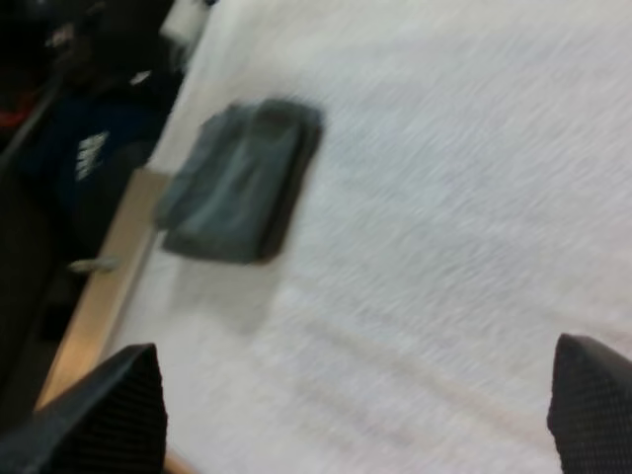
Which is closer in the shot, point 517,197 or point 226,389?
point 517,197

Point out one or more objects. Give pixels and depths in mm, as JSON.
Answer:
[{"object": "towel", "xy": [242, 178], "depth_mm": 575}]

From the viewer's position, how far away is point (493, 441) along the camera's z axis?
389 millimetres

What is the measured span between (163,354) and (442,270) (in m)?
0.323

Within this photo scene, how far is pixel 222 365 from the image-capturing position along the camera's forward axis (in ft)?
1.852

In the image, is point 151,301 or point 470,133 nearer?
point 470,133

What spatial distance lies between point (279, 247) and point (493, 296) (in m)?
0.216

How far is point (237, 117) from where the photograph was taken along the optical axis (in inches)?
23.95

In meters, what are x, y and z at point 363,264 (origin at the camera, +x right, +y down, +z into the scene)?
(0.034, 0.015, 0.494)

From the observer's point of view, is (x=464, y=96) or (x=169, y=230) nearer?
(x=464, y=96)

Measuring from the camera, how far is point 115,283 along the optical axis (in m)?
0.717

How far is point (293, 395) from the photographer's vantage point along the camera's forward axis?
1.643ft

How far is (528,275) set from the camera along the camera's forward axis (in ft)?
1.327

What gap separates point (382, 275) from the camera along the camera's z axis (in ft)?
1.571

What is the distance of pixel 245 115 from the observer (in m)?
0.604

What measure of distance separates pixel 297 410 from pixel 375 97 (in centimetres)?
28.0

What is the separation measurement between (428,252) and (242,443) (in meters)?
0.231

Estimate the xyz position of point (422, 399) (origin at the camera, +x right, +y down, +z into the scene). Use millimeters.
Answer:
(70, 109, 428)
